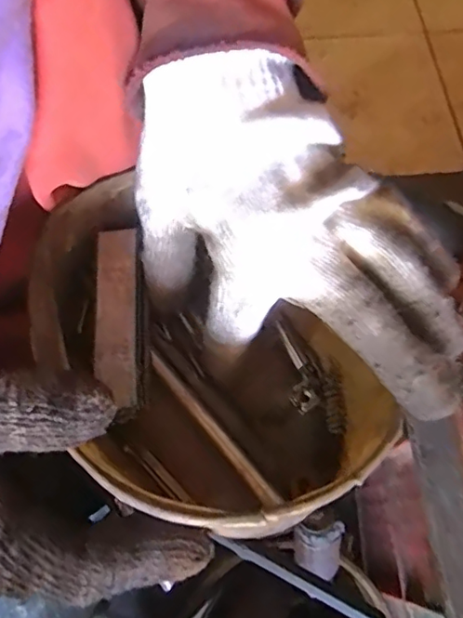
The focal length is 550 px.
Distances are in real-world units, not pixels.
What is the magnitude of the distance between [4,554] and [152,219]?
152 millimetres

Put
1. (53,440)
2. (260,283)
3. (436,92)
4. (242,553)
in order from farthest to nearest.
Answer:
(436,92)
(242,553)
(260,283)
(53,440)

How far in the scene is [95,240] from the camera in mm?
302

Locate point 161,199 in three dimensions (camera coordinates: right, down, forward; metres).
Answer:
(-0.031, -0.049, 0.247)

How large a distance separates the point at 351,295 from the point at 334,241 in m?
0.026

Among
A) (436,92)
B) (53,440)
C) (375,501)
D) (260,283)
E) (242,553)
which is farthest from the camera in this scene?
(436,92)

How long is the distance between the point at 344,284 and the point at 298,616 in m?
0.364

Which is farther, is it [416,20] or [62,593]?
[416,20]

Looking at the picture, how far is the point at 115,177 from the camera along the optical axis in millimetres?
281

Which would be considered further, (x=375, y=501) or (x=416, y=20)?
(x=416, y=20)

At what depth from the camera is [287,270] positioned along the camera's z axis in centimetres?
24.0

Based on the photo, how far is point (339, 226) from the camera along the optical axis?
0.806 ft

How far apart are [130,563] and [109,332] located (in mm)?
108

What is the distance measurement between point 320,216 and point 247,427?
0.107 m

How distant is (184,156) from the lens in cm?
23.6

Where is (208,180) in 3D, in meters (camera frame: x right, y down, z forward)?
(-0.009, -0.053, 0.227)

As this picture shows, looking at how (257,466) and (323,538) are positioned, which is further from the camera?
(323,538)

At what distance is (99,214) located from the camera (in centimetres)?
29.1

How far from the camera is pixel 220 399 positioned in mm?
274

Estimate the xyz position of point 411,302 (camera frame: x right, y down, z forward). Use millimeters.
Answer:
(79, -3, 242)

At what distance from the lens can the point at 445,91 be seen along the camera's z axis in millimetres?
808

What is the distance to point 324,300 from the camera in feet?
0.785

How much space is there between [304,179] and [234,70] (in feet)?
0.174
